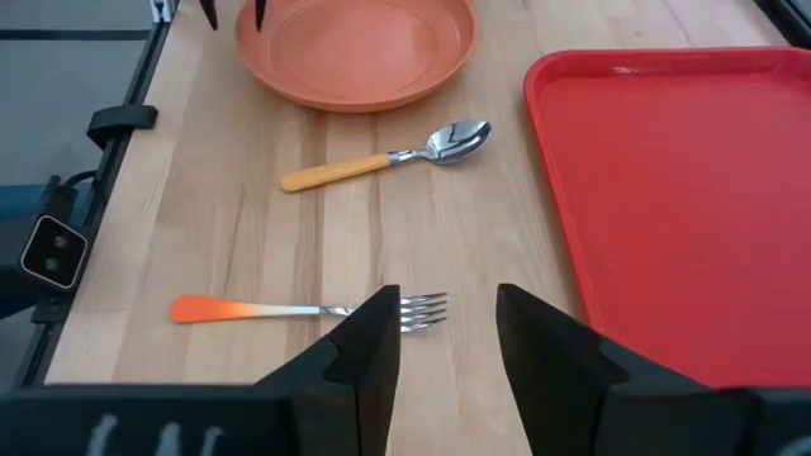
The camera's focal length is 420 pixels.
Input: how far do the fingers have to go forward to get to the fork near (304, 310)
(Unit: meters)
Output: Roughly 0.164 meters
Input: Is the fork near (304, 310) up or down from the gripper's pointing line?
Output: Down
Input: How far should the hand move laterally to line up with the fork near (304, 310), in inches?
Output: Left 3.3 inches
